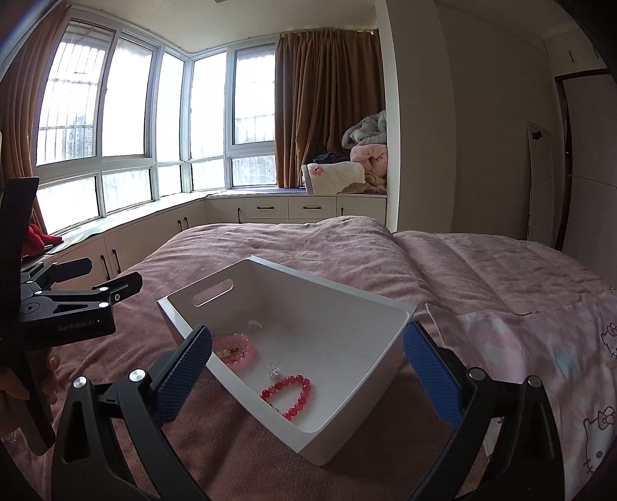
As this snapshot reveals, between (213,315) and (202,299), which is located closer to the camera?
(213,315)

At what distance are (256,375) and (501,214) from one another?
6.206 ft

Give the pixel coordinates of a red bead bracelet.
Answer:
(292, 397)

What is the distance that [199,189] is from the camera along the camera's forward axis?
7.996ft

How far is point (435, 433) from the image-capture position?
0.170 metres

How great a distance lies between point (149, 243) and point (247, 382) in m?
1.268

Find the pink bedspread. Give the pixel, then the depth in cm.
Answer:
[308, 246], 66.6 cm

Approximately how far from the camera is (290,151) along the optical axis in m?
2.017

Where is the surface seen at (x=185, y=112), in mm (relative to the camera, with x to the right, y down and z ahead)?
(-1390, -1631, 2062)

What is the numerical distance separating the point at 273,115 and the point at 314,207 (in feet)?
3.867

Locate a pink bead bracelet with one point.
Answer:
(233, 348)

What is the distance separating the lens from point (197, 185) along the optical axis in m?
2.420

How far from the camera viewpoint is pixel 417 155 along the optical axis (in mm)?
1200

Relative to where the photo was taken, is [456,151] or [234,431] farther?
[456,151]

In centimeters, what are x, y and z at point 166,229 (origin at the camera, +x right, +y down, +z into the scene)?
(-91.7, -17.2, 133.3)

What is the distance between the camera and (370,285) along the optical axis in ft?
1.318

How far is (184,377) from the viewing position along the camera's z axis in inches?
3.10

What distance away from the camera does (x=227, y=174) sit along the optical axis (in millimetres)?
2283

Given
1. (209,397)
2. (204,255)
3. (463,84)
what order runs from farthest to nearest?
(463,84) → (204,255) → (209,397)

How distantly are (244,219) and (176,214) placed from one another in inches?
21.82
